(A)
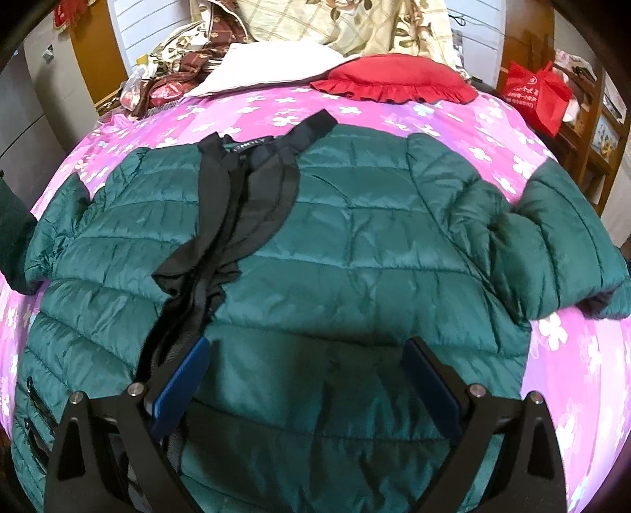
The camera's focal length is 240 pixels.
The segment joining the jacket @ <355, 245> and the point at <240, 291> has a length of 80 millimeters.
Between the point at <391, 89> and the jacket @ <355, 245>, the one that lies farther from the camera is the point at <391, 89>.
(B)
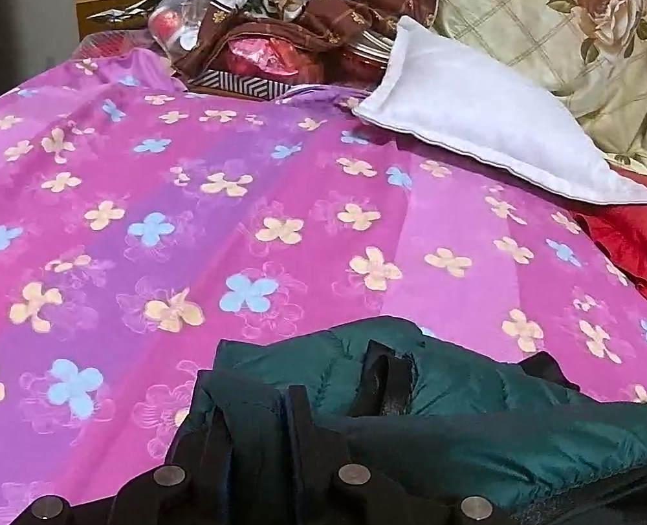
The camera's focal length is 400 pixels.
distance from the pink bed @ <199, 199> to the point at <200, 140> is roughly 123 millimeters
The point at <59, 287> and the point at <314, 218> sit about 213 millimeters from each other.
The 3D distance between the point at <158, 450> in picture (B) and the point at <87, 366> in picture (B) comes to 72 millimeters.
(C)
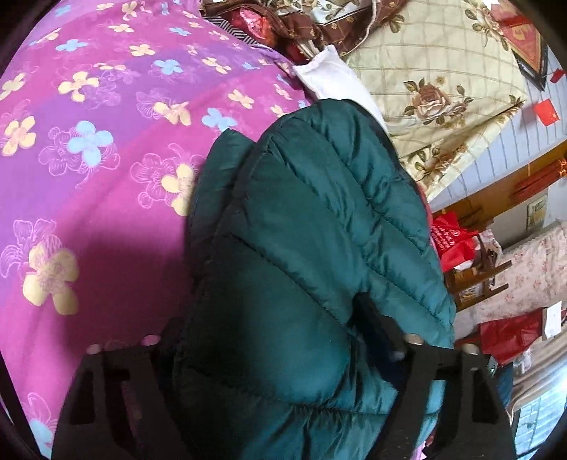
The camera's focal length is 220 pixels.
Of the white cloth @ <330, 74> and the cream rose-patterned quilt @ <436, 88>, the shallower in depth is the white cloth.
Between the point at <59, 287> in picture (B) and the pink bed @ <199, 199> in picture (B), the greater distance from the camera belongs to the pink bed @ <199, 199> in picture (B).
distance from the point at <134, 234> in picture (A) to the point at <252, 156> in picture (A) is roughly 135 millimeters
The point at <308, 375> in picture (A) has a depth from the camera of 112 millimeters.
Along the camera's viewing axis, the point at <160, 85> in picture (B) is 590 millimeters out.
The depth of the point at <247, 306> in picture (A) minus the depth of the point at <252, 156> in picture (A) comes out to -79 millimeters.
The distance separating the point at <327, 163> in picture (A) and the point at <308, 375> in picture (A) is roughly 178 millimeters.
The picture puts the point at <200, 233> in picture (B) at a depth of 305 millimeters.
